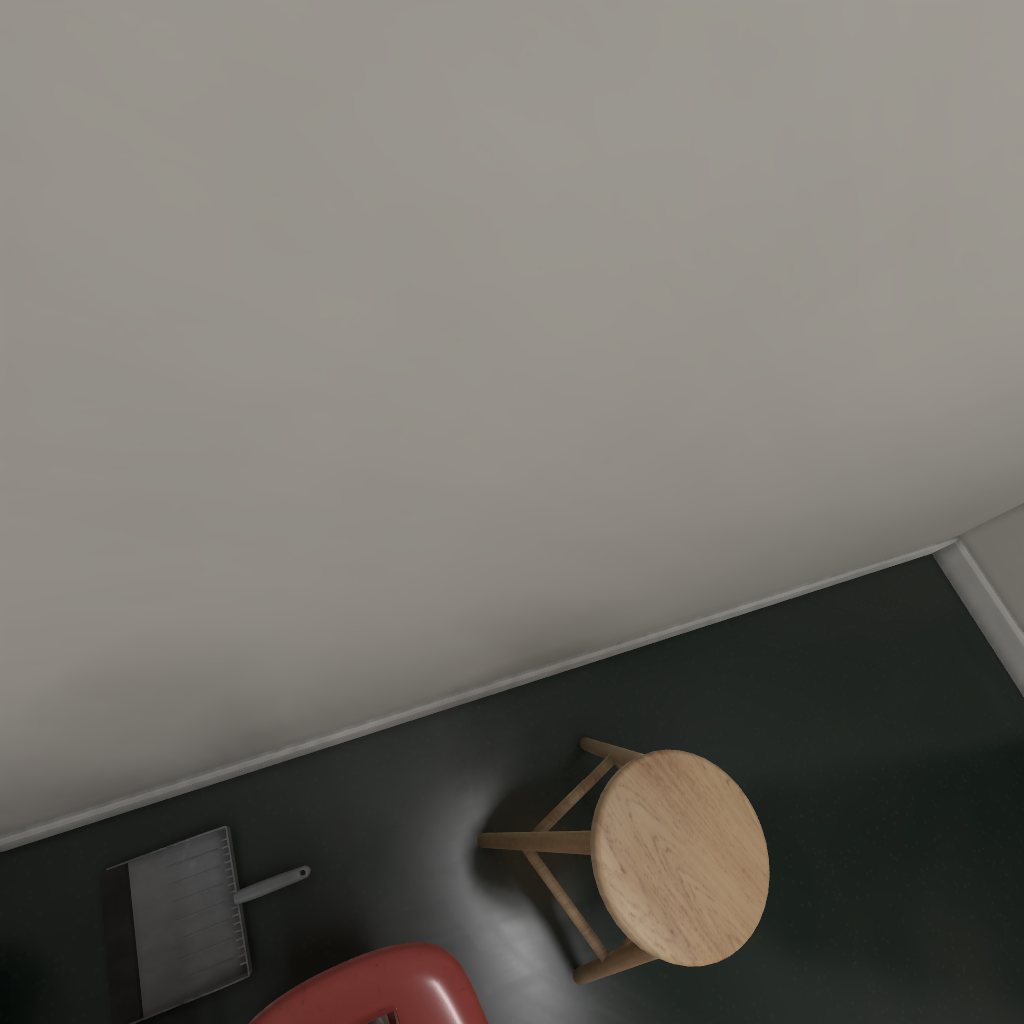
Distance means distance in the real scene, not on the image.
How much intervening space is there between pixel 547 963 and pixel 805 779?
2.483 feet

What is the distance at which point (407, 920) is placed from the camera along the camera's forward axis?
121.4 centimetres

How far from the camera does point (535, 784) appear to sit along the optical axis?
1388mm

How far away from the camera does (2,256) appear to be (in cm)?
20.3

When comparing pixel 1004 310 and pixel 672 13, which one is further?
pixel 1004 310

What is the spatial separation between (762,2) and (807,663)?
69.15 inches

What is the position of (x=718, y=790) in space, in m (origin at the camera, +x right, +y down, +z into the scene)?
(0.333, 0.449, 1.024)

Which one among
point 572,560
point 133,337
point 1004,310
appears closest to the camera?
point 133,337

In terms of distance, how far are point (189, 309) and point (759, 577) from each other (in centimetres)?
129.1

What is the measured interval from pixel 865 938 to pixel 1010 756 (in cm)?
71.9

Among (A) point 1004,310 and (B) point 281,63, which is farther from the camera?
(A) point 1004,310

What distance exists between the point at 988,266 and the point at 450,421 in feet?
1.271

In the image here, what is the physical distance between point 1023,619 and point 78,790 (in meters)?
2.289

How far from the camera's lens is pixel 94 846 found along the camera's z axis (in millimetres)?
1145

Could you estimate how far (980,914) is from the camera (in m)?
1.511

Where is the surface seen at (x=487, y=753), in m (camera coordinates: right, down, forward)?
(-0.054, 0.530, 1.392)

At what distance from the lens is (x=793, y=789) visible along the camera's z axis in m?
1.535

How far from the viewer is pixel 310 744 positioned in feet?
4.023

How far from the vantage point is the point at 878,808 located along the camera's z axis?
1.569 metres

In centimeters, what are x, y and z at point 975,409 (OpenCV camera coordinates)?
(54.7, -12.1, 74.9)

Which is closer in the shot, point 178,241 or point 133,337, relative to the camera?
point 178,241

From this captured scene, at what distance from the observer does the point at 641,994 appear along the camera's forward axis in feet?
4.123

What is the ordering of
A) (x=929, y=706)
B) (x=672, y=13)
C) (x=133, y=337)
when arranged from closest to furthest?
1. (x=672, y=13)
2. (x=133, y=337)
3. (x=929, y=706)
